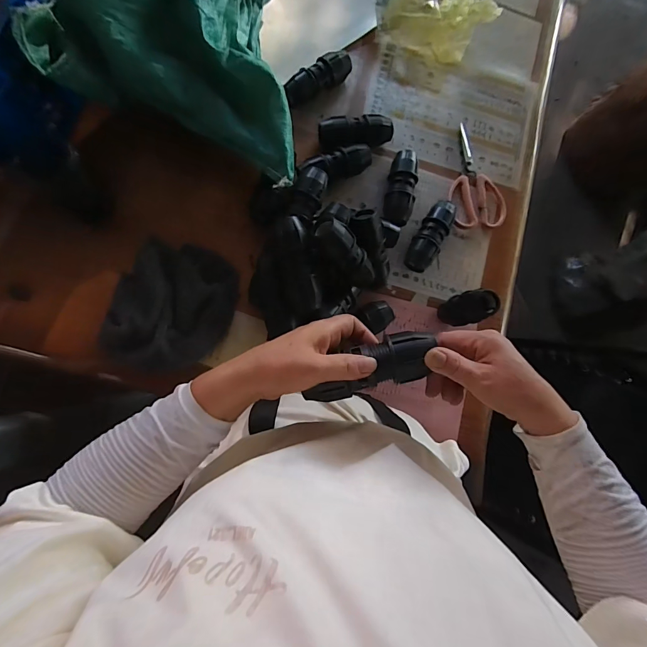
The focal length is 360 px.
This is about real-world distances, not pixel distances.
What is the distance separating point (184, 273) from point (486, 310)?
0.417 meters

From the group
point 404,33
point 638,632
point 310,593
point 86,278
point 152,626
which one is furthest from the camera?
point 404,33

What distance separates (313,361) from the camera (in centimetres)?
29.3

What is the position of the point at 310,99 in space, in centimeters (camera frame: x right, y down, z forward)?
(-2.0, -35.3, 56.9)

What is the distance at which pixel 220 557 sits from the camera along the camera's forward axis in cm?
20.7

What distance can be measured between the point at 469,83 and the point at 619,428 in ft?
3.727

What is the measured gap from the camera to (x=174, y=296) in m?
0.492

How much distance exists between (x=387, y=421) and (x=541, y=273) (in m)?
1.494

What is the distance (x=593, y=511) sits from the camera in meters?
0.281

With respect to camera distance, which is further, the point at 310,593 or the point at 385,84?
the point at 385,84

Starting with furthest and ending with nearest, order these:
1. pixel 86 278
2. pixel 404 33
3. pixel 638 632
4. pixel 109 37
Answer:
pixel 404 33, pixel 86 278, pixel 109 37, pixel 638 632

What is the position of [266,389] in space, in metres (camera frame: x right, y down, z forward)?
(-0.047, 0.055, 0.301)

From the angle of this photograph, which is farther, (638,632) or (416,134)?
(416,134)

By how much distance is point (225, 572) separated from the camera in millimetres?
200

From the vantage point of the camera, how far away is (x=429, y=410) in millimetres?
552

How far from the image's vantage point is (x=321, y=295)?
0.466m

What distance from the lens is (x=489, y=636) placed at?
0.188 m

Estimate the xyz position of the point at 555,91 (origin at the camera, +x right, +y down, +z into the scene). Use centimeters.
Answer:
(95.8, -95.5, 148.8)

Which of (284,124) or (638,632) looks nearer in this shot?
(638,632)

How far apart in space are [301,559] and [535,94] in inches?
32.37

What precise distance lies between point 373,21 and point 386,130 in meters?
0.221

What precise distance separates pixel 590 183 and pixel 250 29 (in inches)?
60.43

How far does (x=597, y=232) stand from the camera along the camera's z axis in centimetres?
149.6
